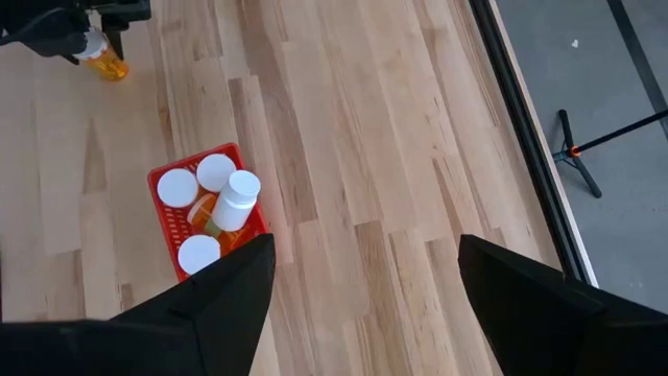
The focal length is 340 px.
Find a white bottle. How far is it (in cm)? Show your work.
Pixel: (237, 198)
Edge pixels: (221, 193), (252, 208)
Size in the image = √((252 − 221)² + (208 − 193)²) = 34 px
Physical size ≈ 3.8 cm
Distance = focal length × physical size / size in the image = 340 × 3.8 / 34 = 38.0 cm
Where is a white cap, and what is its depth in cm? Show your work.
Pixel: (216, 166)
Edge pixels: (202, 186), (225, 155)
Size in the image = √((225 − 202)² + (186 − 155)²) = 39 px
Physical size ≈ 4.5 cm
Distance = focal length × physical size / size in the image = 340 × 4.5 / 39 = 39.2 cm
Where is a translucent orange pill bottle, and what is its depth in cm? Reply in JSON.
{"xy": [98, 56], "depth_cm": 43.6}
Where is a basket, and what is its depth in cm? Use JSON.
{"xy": [177, 229], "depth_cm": 40.1}
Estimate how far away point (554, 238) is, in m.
0.477
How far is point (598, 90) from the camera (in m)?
1.514
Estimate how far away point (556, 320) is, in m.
0.066
